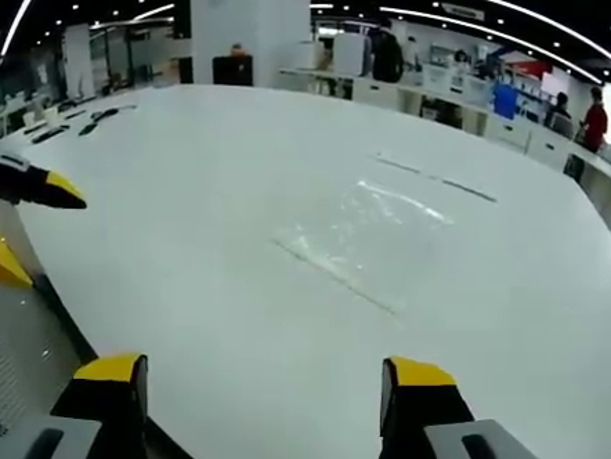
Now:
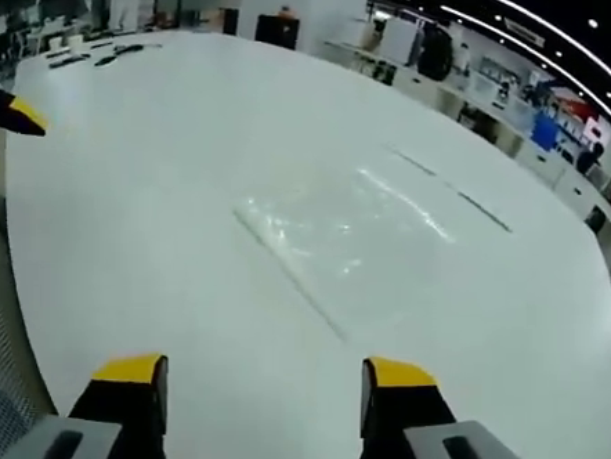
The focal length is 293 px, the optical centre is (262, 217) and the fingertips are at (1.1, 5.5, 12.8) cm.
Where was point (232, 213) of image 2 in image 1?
[269, 241]
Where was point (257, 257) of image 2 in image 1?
[304, 272]
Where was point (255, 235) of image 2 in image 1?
[294, 254]
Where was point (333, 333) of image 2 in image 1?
[389, 314]
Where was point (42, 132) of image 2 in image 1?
[83, 204]
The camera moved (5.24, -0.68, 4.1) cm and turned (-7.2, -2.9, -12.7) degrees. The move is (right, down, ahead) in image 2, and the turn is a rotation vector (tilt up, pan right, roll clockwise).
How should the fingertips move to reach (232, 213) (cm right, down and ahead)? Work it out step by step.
Same point in image 1: (269, 241)
Lens distortion: small
Corrected for the turn = (269, 241) rotated by (7.2, 2.9, 12.7) degrees = (282, 207)
Parallax in x = 282 - 232 = 50 px
Pixels from centre = 282 - 262 = 20 px
Depth = (focal length * move right - pixels from centre * move ahead) / parallax = (293 * 5.24 - 20 * 4.1) / 50 = (1535.32 - 82) / 50 = 1453.32 / 50 = 29.1 cm
Right of the camera = (x - centre x) * depth / focal length = (232 - 262) * 29.1 / 293 = -3.0 cm
Down from the camera = (y - centre y) * depth / focal length = (213 - 217) * 29.1 / 293 = -0.4 cm
From the fingertips = (right, down, depth) - fingertips = (-3.0, -0.4, 29.1) - (1.1, 5.5, 12.8) = (-4.1, -5.9, 16.3) cm
Would closing now pinch that exact spot? no
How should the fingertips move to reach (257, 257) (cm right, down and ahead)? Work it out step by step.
Same point in image 1: (304, 272)
Lens distortion: small
Corrected for the turn = (304, 272) rotated by (7.2, 2.9, 12.7) degrees = (309, 245)
Parallax in x = 309 - 257 = 52 px
Pixels from centre = 309 - 262 = 47 px
Depth = (focal length * move right - pixels from centre * move ahead) / parallax = (293 * 5.24 - 47 * 4.1) / 52 = (1535.32 - 192.7) / 52 = 1342.62 / 52 = 25.8 cm
Right of the camera = (x - centre x) * depth / focal length = (257 - 262) * 25.8 / 293 = -0.4 cm
Down from the camera = (y - centre y) * depth / focal length = (257 - 217) * 25.8 / 293 = 3.5 cm
From the fingertips = (right, down, depth) - fingertips = (-0.4, 3.5, 25.8) - (1.1, 5.5, 12.8) = (-1.5, -2.0, 13.0) cm
Would closing now pinch that exact spot? no
